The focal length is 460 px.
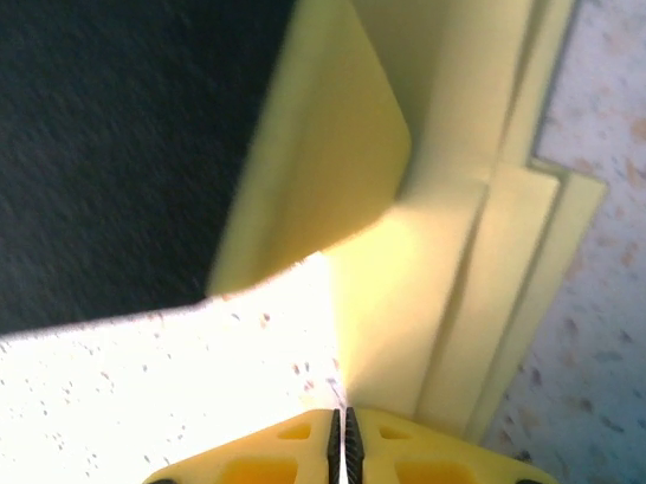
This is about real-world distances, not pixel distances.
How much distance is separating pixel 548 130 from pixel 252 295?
2.62 inches

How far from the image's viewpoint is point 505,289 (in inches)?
2.94

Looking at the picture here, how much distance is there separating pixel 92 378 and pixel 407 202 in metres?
0.11

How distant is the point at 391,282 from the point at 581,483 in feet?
0.15

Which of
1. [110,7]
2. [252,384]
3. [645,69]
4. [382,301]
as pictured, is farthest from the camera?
[252,384]

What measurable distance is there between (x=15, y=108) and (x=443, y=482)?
0.07 meters

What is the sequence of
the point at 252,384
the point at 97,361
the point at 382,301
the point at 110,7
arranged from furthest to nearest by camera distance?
the point at 97,361 → the point at 252,384 → the point at 382,301 → the point at 110,7

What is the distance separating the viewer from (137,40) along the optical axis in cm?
3.9

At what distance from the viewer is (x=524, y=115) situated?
0.07 metres

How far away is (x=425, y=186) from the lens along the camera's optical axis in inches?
3.14

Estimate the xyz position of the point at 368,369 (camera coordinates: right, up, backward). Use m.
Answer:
(0.009, -0.025, -0.090)

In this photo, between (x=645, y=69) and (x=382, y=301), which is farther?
(x=382, y=301)

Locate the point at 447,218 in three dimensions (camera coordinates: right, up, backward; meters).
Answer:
(0.021, 0.004, -0.078)

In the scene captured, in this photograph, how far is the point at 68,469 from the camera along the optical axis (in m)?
0.16

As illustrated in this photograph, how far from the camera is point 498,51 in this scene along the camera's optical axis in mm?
71

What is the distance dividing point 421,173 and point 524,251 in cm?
2.1

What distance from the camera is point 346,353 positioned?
0.09 metres

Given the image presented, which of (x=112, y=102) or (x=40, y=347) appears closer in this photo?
(x=112, y=102)

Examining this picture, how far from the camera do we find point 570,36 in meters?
0.07

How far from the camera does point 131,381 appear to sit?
131 mm

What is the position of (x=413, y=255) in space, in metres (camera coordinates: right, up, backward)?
(0.016, -0.002, -0.082)

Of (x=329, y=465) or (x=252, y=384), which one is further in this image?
(x=252, y=384)
